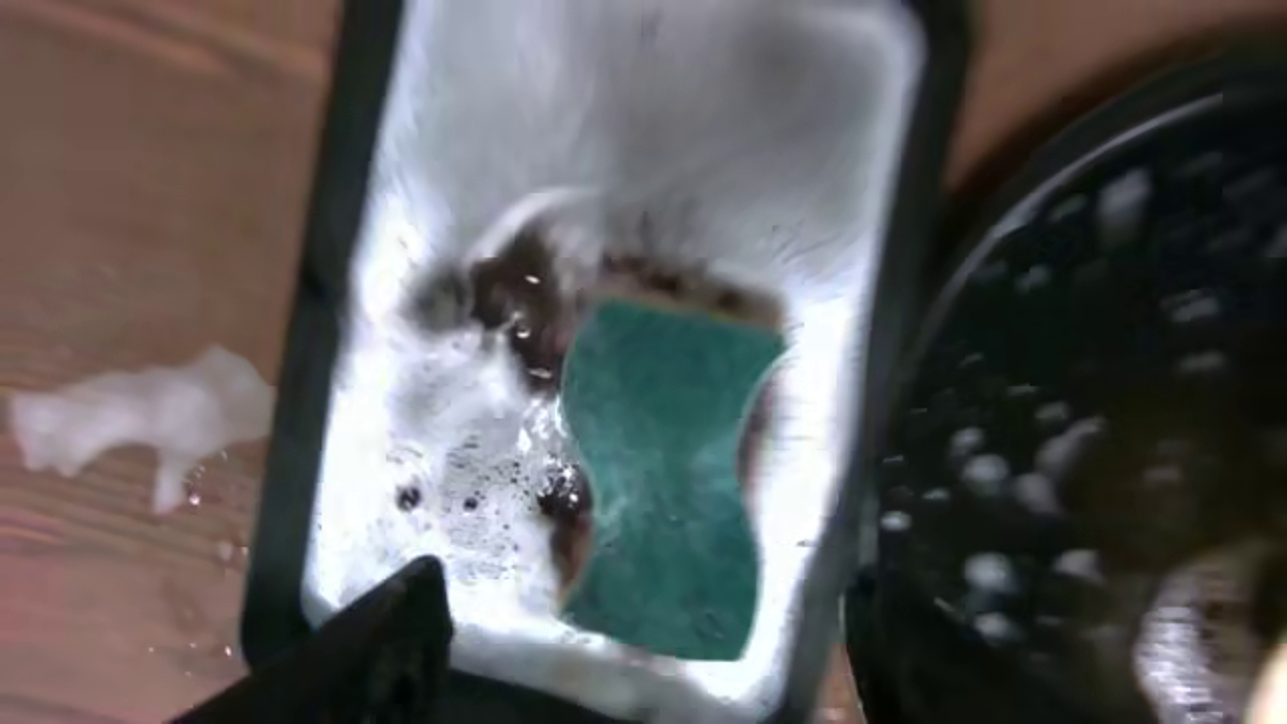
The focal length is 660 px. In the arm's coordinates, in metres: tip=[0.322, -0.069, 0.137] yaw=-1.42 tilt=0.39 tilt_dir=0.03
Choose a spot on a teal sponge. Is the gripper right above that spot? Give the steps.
Teal sponge: pixel (664, 473)
Where the gripper would land: (627, 438)
Offset right in the picture ≈ 0.013 m
Offset up in the picture ≈ -0.012 m
Picture right, in the arm's axes = (cos(yaw), sin(yaw)) = (cos(-1.42), sin(-1.42)) = (0.150, -0.989)
Picture up, in the arm's axes = (-sin(yaw), cos(yaw)) = (0.989, 0.150)
Move = offset right × picture right + offset up × picture up = 0.013 × (0.150, -0.989) + (-0.012) × (0.989, 0.150) = (-0.010, -0.015) m
Goal = tip + move = (0.322, -0.069) + (-0.010, -0.015) = (0.312, -0.084) m
Distance to move = √((-0.010)² + (-0.015)²) = 0.018 m
Lined up (within 0.02 m)? 0.018 < 0.02, so yes
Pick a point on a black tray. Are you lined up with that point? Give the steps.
Black tray: pixel (1088, 403)
Where the gripper would land: (627, 438)
Offset right in the picture ≈ 0.172 m
Offset up in the picture ≈ 0.009 m
Picture right, in the arm's axes = (cos(yaw), sin(yaw)) = (cos(-1.42), sin(-1.42)) = (0.150, -0.989)
Picture up, in the arm's axes = (-sin(yaw), cos(yaw)) = (0.989, 0.150)
Move = offset right × picture right + offset up × picture up = 0.172 × (0.150, -0.989) + 0.009 × (0.989, 0.150) = (0.035, -0.169) m
Goal = tip + move = (0.322, -0.069) + (0.035, -0.169) = (0.357, -0.238) m
Distance to move = √(0.035² + (-0.169)²) = 0.173 m
Lined up (within 0.02 m)? 0.173 ≥ 0.02, so no
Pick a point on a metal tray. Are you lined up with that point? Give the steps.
Metal tray: pixel (845, 121)
Where the gripper would land: (627, 438)
Offset right in the picture ≈ 0.075 m
Offset up in the picture ≈ 0.107 m
Picture right, in the arm's axes = (cos(yaw), sin(yaw)) = (cos(-1.42), sin(-1.42)) = (0.150, -0.989)
Picture up, in the arm's axes = (-sin(yaw), cos(yaw)) = (0.989, 0.150)
Move = offset right × picture right + offset up × picture up = 0.075 × (0.150, -0.989) + 0.107 × (0.989, 0.150) = (0.117, -0.058) m
Goal = tip + move = (0.322, -0.069) + (0.117, -0.058) = (0.439, -0.127) m
Distance to move = √(0.117² + (-0.058)²) = 0.131 m
Lined up (within 0.02 m)? 0.131 ≥ 0.02, so no
